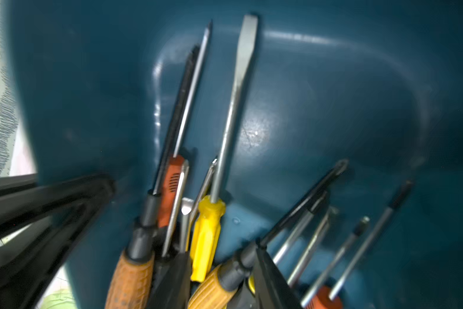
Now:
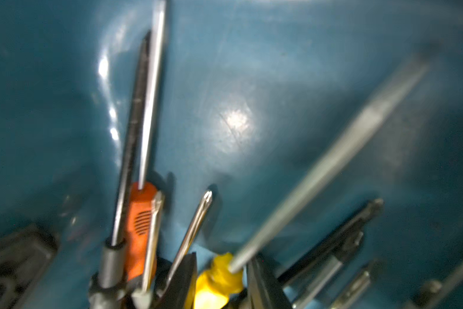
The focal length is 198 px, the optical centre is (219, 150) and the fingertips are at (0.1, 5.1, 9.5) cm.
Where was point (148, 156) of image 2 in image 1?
[182, 134]
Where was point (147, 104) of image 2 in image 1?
[189, 95]
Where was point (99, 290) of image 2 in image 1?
[140, 227]
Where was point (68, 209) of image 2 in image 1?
[121, 167]
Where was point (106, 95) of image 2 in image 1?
[156, 92]
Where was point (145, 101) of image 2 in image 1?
[188, 92]
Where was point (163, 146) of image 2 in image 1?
[192, 129]
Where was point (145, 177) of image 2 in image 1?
[178, 149]
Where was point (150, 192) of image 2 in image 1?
[181, 160]
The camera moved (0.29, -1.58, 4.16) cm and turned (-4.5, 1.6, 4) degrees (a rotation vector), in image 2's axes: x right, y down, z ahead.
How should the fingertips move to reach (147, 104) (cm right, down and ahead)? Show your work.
In image 1: (189, 95)
Lens distortion: small
With the camera's turn undone = (189, 95) rotated by (4.5, -1.6, -4) degrees = (178, 80)
Shift in x = 178 − 147 = 31 px
Pixels from centre = 178 − 219 = -41 px
Depth = (focal length × move right − pixels from centre × move ahead) ÷ shift = (198 × 0.29 − (-41) × 4.16) ÷ 31 = (57.42 − (-170.56)) ÷ 31 = 227.98 ÷ 31 = 7.4 cm
Right of the camera = (x − centre x) × depth ÷ focal length = (147 − 219) × 7.4 ÷ 198 = -2.7 cm
Down from the camera = (y − centre y) × depth ÷ focal length = (104 − 150) × 7.4 ÷ 198 = -1.7 cm
From the fingertips = (right, down, depth) − fingertips = (-2.7, -1.7, 7.4) − (0.1, 5.1, 9.5) = (-2.8, -6.8, -2.1) cm
Is that point where the fingertips would close? no
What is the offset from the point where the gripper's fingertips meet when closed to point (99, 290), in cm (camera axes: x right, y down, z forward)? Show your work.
In image 1: (140, 227)
Lens distortion: small
With the camera's turn undone = (140, 227) rotated by (4.5, -1.6, -4) degrees = (141, 216)
Shift in y = 216 − 290 = -74 px
Pixels from centre = 216 − 150 = 66 px
Depth = (focal length × move down − pixels from centre × move ahead) ÷ shift = (198 × (-1.58) − 66 × 4.16) ÷ (-74) = (-312.84 − 274.56) ÷ (-74) = -587.4 ÷ (-74) = 7.9 cm
Right of the camera ≈ -4.8 cm
Down from the camera ≈ 5.2 cm
From the fingertips = (right, down, depth) − fingertips = (-4.8, 5.2, 7.9) − (0.1, 5.1, 9.5) = (-4.9, 0.1, -1.6) cm
Is that point where the fingertips would close? maybe
